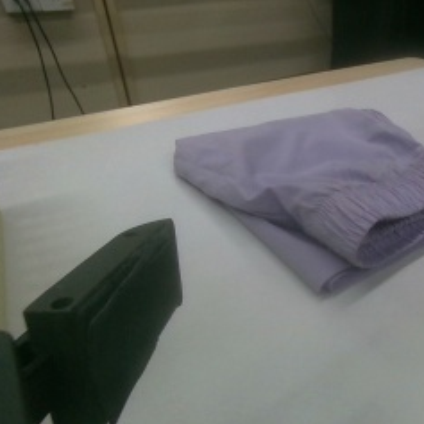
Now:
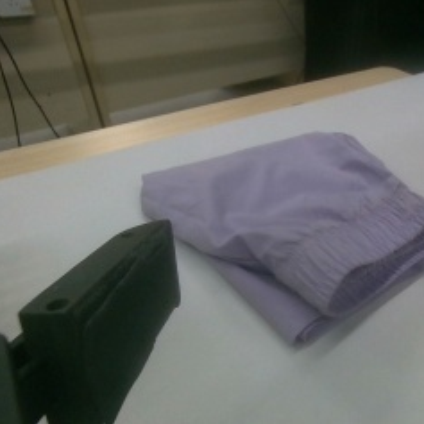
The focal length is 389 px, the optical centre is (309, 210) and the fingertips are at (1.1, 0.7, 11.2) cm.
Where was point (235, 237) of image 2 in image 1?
[266, 190]
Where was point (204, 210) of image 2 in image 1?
[235, 168]
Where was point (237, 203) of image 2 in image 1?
[267, 164]
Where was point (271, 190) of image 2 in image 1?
[300, 155]
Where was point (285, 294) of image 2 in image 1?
[313, 246]
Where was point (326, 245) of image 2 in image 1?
[355, 199]
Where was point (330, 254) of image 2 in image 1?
[359, 205]
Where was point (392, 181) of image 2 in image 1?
[420, 150]
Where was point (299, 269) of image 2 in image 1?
[328, 219]
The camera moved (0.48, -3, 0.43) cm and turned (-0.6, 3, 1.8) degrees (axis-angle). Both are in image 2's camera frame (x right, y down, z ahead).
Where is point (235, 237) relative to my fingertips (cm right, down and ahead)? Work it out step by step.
Same point in image 1: (266, 190)
Lens distortion: small
Corrected for the turn = (266, 190) rotated by (0.6, -3, -1.8) degrees = (245, 187)
Shift in y = 187 - 237 = -50 px
Pixels from centre = 187 - 210 = -23 px
Depth = (focal length × move down - pixels from centre × move ahead) / shift = (389 × (-3) - (-23) × 0.43) / (-50) = (-1167 - (-9.89)) / (-50) = -1157.11 / (-50) = 23.1 cm
Right of the camera = (x - centre x) × depth / focal length = (235 - 309) × 23.1 / 389 = -4.4 cm
Down from the camera = (y - centre y) × depth / focal length = (237 - 210) × 23.1 / 389 = 1.6 cm
Offset = (right, down, depth) - fingertips = (-4.4, 1.6, 23.1) - (1.1, 0.7, 11.2) = (-5.5, 0.9, 11.9) cm
Between the fingers? no
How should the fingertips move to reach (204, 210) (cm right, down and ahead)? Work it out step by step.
Same point in image 1: (235, 168)
Lens distortion: small
Corrected for the turn = (235, 168) rotated by (0.6, -3, -1.8) degrees = (212, 166)
Shift in y = 166 - 210 = -44 px
Pixels from centre = 166 - 210 = -44 px
Depth = (focal length × move down - pixels from centre × move ahead) / shift = (389 × (-3) - (-44) × 0.43) / (-44) = (-1167 - (-18.92)) / (-44) = -1148.08 / (-44) = 26.1 cm
Right of the camera = (x - centre x) × depth / focal length = (204 - 309) × 26.1 / 389 = -7.0 cm
Down from the camera = (y - centre y) × depth / focal length = (210 - 210) × 26.1 / 389 = 0.0 cm
Offset = (right, down, depth) - fingertips = (-7.0, 0.0, 26.1) - (1.1, 0.7, 11.2) = (-8.1, -0.7, 14.9) cm
Between the fingers? no
